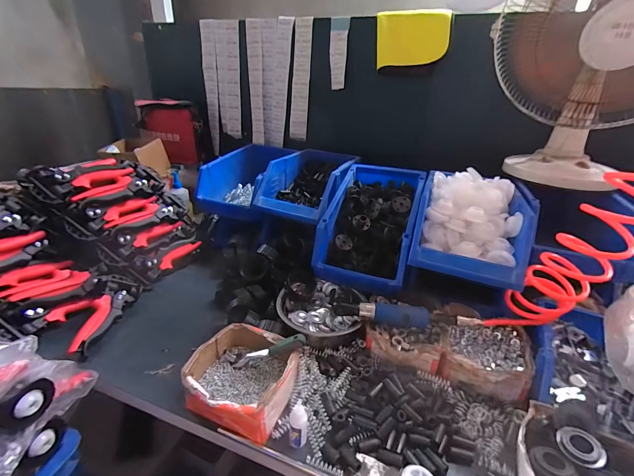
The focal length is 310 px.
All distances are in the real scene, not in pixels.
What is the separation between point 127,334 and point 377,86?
3.226 feet

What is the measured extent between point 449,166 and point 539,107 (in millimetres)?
358

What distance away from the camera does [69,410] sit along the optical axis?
528 millimetres

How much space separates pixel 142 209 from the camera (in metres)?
0.827

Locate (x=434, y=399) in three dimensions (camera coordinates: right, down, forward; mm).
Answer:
(196, 269, 529)

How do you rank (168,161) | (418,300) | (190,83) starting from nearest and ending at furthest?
(418,300) < (168,161) < (190,83)

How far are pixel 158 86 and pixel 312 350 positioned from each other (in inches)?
51.39

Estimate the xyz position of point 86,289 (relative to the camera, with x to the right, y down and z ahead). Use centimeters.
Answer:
(-51.7, 11.6, 69.5)

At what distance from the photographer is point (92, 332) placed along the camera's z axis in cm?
61.5

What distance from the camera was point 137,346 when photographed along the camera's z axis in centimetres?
62.3

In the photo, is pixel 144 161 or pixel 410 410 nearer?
pixel 410 410

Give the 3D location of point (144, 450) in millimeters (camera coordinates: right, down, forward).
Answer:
(-432, 529, 780)

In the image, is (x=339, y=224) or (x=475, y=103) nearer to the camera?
(x=339, y=224)

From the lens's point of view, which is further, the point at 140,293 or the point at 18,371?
the point at 140,293

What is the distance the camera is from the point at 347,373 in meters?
0.548

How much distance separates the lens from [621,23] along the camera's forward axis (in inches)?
22.49

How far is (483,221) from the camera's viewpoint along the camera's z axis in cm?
62.2

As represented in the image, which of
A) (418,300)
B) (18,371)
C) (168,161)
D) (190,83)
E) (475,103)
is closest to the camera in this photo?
(18,371)

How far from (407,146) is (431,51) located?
1.039 feet

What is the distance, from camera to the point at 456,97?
3.230ft

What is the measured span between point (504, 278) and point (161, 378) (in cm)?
64.4

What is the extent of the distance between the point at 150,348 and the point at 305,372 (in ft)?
1.031

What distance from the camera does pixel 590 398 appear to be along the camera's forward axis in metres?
0.509
